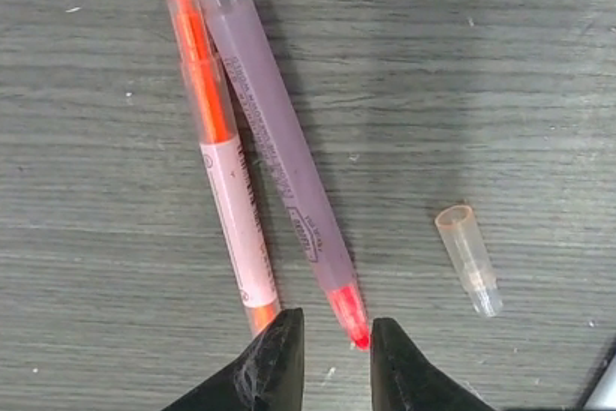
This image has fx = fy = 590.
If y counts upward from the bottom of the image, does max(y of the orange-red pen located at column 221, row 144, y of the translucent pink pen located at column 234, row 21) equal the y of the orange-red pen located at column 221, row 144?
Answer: No.
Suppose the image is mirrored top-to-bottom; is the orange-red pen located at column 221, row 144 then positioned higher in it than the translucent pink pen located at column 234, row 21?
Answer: Yes.
